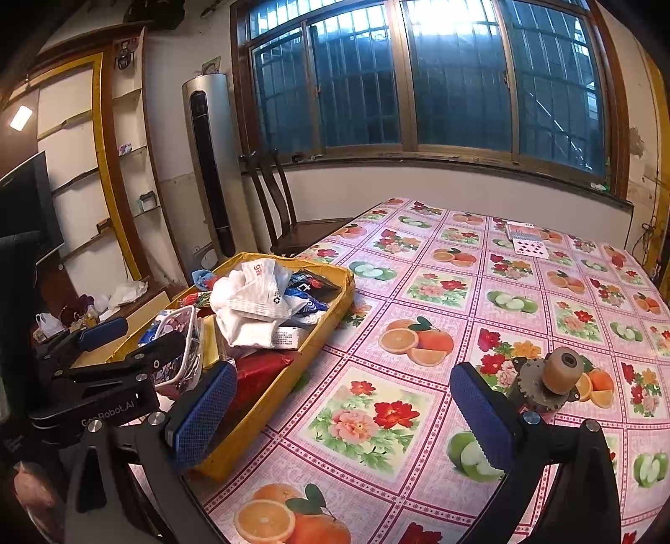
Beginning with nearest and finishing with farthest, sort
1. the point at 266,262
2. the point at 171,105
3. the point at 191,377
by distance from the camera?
the point at 191,377
the point at 266,262
the point at 171,105

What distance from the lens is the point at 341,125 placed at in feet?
5.171

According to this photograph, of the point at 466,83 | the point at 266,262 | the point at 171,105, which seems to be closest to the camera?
the point at 266,262

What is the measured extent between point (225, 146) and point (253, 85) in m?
0.670

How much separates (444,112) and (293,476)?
5.544ft

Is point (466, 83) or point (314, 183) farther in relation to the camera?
point (314, 183)

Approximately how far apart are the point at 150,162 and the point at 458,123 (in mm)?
2086

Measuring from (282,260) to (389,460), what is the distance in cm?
34.2

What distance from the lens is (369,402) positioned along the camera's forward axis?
0.780ft

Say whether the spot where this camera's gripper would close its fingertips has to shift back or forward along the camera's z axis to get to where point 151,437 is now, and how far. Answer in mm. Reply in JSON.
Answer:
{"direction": "back", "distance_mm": 75}

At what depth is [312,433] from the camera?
8.30 inches

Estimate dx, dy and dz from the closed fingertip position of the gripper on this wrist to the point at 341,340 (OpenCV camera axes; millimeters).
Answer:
(-1, 29, 191)

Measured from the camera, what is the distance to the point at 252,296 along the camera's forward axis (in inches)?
10.11

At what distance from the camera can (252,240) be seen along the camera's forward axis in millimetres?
2055

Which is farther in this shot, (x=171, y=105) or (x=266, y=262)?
(x=171, y=105)

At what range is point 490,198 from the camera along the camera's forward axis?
1.166 meters

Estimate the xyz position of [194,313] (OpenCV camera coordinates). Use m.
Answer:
(-0.156, 0.026, 0.240)

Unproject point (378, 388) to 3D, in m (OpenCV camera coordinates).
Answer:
(0.038, 0.104, 0.252)

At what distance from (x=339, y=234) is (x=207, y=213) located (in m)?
1.652

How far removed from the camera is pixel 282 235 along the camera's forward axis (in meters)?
1.440

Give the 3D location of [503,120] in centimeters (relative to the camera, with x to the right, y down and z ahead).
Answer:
(90.5, -93.8, 99.4)

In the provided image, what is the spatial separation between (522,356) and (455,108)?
4.933ft

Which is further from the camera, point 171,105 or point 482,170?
point 171,105

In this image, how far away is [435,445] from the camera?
7.36 inches

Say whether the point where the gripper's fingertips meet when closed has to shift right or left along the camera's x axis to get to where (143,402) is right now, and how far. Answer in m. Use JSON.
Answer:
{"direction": "left", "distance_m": 0.104}

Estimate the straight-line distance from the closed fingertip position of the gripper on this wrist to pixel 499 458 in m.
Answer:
0.089

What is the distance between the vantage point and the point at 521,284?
1.224ft
